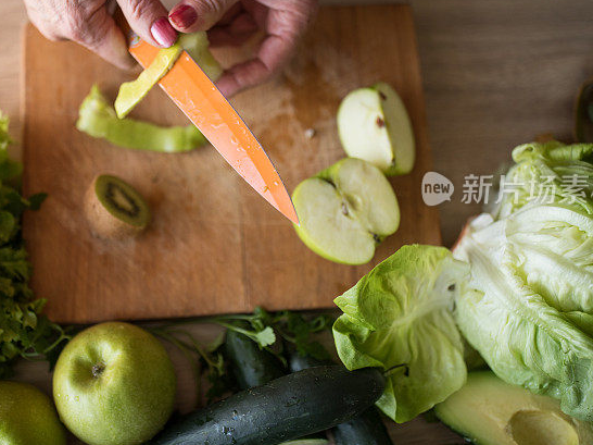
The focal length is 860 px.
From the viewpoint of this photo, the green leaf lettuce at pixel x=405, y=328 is 57 cm away.
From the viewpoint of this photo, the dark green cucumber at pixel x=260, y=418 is 53 cm away.
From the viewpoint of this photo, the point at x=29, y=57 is 62 cm away.
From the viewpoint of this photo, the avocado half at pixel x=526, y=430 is 56 cm away.
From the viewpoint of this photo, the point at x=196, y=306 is 59 cm away.
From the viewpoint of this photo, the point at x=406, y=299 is 57 cm away.
